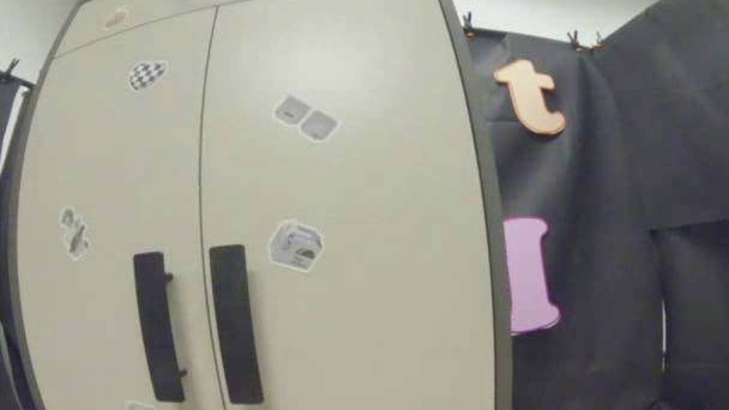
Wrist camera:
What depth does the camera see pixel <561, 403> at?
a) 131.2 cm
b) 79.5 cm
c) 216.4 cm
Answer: b) 79.5 cm
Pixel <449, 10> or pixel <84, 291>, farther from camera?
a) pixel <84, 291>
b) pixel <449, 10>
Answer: b) pixel <449, 10>
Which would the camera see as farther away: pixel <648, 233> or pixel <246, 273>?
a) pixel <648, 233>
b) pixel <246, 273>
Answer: a) pixel <648, 233>
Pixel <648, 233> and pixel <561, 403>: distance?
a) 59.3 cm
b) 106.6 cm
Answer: a) 59.3 cm
